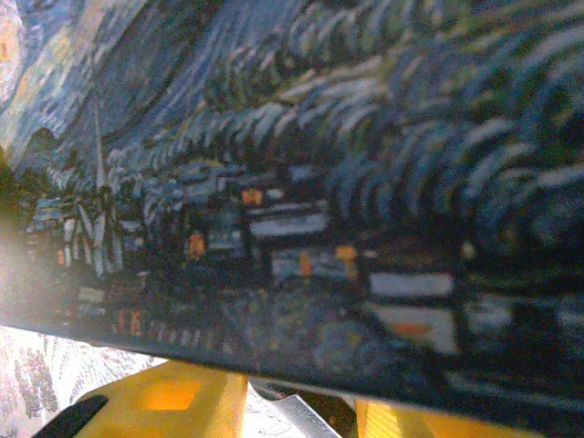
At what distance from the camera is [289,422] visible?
0.410 feet

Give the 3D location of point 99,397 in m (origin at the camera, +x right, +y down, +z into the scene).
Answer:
(-0.035, 0.032, 0.064)

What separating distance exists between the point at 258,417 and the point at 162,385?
79 mm

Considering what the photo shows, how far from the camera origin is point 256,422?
0.445ft

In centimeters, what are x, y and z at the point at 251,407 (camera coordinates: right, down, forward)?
(-1.7, 7.3, 13.7)

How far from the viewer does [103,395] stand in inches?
2.52

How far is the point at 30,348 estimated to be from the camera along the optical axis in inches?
10.28

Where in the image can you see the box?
[310,182]

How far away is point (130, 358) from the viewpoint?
0.186 meters

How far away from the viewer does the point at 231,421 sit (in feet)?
0.213

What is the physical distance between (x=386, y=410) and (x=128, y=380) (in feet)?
0.161

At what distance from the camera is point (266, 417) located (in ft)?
0.436

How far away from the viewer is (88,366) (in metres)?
0.211
